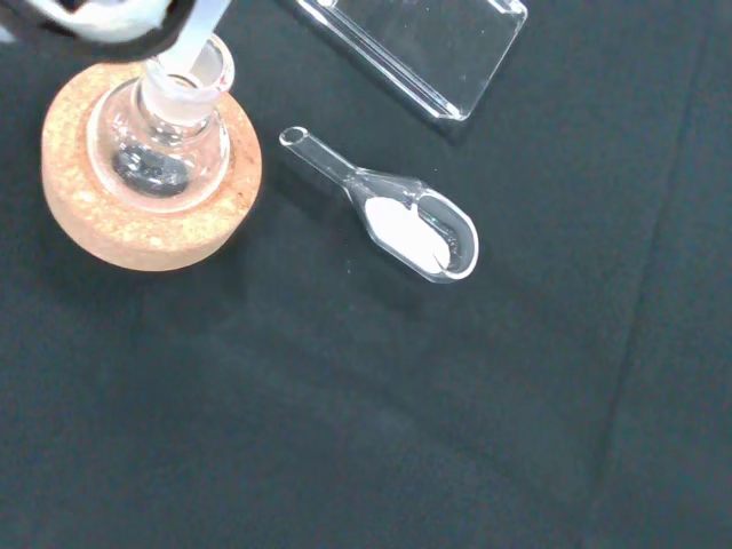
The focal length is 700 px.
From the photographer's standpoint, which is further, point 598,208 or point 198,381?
point 598,208

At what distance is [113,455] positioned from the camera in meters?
0.254

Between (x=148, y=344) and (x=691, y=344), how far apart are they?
0.965ft

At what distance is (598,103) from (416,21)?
0.124 metres

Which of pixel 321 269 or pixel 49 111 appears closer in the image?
pixel 49 111

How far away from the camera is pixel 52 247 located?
0.264 meters

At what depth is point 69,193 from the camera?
0.246 meters

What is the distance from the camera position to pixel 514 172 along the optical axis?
374 millimetres

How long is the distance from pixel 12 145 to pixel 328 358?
14.9 centimetres

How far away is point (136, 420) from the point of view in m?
0.260

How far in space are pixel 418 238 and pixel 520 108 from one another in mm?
118

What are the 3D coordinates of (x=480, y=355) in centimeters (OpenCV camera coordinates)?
(5.3, 3.8, 33.3)

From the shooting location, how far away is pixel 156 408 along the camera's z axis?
0.264 m

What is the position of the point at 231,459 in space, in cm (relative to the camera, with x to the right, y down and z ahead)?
(-5.3, 7.1, 27.1)

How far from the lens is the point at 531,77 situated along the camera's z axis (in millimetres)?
399

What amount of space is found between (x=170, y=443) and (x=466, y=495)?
130mm

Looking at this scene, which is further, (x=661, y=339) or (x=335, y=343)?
(x=661, y=339)

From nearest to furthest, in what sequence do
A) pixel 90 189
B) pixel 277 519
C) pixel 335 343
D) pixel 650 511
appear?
pixel 90 189 → pixel 277 519 → pixel 335 343 → pixel 650 511

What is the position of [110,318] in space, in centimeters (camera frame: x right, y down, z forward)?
(-9.8, 1.6, 26.6)

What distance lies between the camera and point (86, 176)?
25.0 centimetres

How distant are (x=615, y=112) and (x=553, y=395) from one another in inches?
7.24

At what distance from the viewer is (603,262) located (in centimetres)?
38.4

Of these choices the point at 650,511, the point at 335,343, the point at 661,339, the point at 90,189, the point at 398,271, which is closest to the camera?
the point at 90,189
